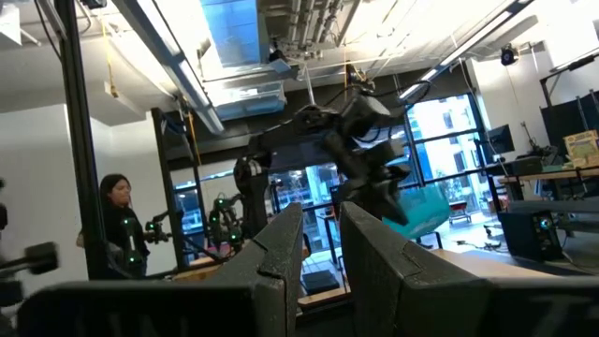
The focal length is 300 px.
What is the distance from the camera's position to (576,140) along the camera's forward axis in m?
2.09

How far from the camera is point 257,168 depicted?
71.6cm

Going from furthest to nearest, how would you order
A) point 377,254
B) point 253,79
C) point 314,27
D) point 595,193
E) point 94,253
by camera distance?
1. point 253,79
2. point 314,27
3. point 595,193
4. point 94,253
5. point 377,254

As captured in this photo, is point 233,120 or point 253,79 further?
point 233,120

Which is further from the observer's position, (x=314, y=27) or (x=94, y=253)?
(x=314, y=27)

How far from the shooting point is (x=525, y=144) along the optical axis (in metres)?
3.83

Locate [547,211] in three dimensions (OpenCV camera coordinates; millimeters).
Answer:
(2040, 350, 2468)

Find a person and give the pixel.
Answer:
[118,225]

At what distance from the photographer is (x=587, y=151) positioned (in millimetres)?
2021

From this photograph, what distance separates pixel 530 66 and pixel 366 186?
4729 mm

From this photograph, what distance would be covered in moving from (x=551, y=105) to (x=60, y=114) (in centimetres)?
548.2

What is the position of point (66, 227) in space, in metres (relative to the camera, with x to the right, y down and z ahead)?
(-2.220, 0.572, 2.892)

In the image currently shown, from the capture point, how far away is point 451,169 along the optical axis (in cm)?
434.9

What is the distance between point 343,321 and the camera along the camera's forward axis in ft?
2.42

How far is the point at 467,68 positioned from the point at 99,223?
5035 millimetres

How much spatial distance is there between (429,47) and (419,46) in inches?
6.76

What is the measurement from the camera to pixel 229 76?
11.627 feet

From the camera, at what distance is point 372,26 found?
3.40m
